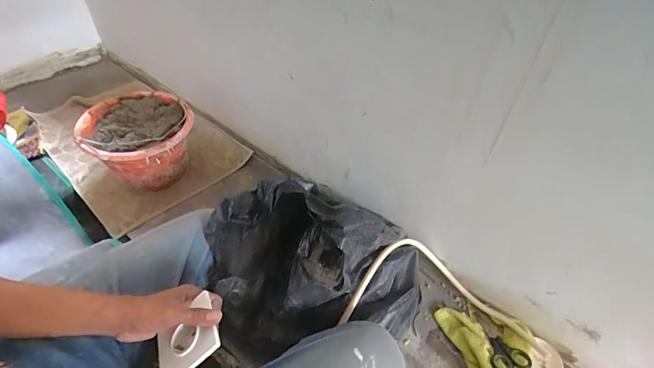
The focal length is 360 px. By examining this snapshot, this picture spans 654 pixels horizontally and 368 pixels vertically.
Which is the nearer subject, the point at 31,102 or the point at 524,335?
the point at 524,335

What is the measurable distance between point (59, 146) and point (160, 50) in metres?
0.398

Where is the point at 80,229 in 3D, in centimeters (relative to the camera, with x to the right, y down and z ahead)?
(-56.6, 10.4, 82.7)

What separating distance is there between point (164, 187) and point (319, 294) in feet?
1.741

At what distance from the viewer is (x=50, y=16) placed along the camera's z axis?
3.761 feet

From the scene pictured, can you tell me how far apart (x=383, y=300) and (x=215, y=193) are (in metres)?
0.511

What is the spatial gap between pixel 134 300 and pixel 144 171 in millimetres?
403

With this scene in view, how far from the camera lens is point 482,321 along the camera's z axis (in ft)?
2.207

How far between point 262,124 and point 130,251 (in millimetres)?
505

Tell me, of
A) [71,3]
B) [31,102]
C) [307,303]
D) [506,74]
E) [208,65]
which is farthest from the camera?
[31,102]

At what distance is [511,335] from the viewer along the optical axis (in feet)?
2.084

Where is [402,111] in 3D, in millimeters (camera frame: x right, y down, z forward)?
(116, -113, 558)

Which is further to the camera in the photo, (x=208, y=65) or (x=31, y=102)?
(x=31, y=102)

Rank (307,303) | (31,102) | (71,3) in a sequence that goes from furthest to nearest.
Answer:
(31,102) > (71,3) > (307,303)

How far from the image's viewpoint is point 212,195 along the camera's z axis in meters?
0.903

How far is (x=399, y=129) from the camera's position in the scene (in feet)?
2.001

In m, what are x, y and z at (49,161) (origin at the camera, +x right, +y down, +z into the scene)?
(-0.707, -0.056, 0.919)

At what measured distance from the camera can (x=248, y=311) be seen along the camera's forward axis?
56.2cm

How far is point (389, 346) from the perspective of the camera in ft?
1.595

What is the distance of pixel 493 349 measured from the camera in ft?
2.017

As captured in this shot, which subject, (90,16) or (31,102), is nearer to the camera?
(90,16)

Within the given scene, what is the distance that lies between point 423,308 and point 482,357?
0.123 m

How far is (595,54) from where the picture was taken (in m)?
0.429
